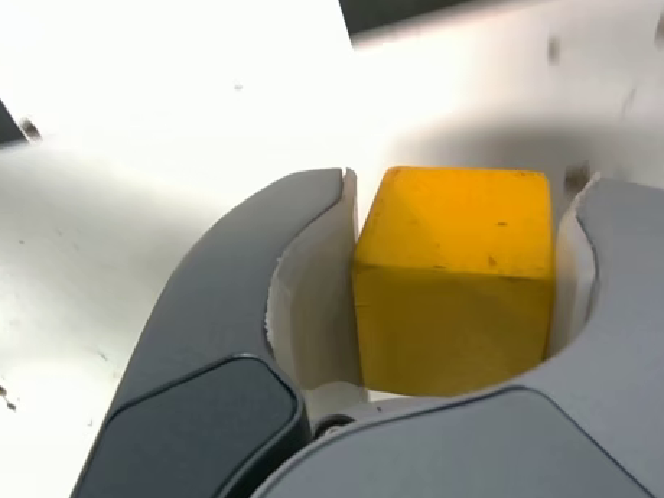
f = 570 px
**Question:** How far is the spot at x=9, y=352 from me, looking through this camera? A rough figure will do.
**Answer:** It's roughly 15 in from the lens.

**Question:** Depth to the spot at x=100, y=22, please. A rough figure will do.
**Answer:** 9 in, roughly.

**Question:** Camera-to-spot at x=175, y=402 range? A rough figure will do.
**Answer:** Its depth is about 3 in.

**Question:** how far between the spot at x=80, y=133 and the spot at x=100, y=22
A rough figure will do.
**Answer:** Approximately 2 in.

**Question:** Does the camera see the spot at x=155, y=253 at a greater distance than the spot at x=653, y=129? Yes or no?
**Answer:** Yes.

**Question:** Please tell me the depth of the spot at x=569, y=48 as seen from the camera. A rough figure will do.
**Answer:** It's roughly 8 in from the lens.

